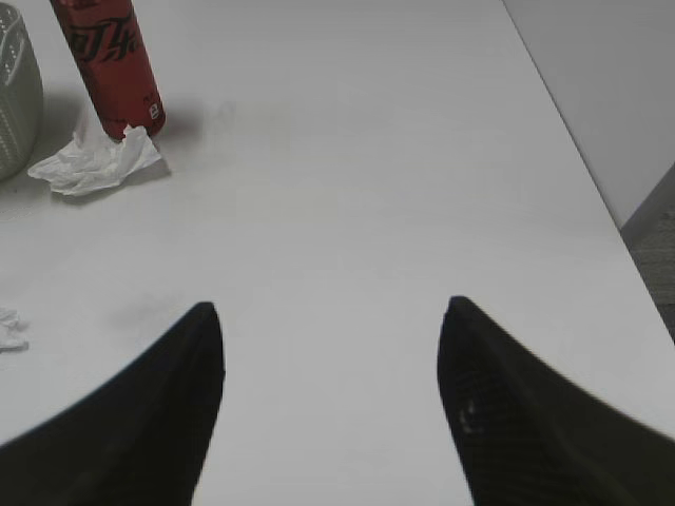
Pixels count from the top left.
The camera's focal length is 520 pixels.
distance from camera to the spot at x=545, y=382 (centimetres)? 8.6 centimetres.
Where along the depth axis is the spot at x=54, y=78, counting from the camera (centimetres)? 55.9 centimetres.
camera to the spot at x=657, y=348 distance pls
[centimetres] 37.9 centimetres.
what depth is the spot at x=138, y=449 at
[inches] 2.6 inches.
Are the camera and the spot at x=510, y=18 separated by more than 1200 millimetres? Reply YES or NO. NO.
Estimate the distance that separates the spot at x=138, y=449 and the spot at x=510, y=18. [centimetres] 72.0 centimetres.
